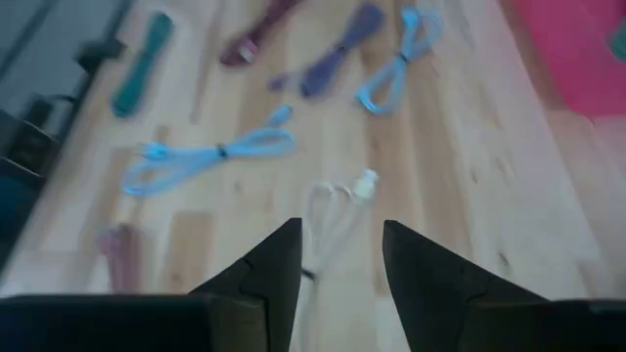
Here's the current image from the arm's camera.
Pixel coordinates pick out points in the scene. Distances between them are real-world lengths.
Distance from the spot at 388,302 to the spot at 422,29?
It's about 315 mm.
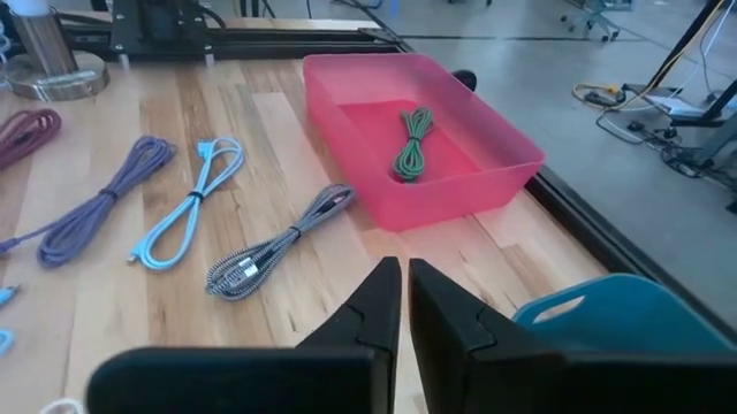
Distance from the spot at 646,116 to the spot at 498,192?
It's about 3322 mm.
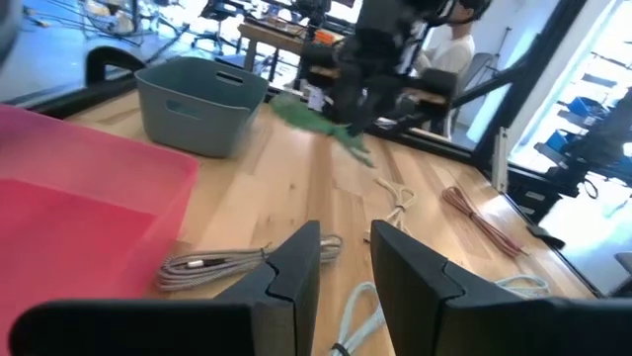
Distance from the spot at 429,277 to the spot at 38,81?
It's about 3202 mm.
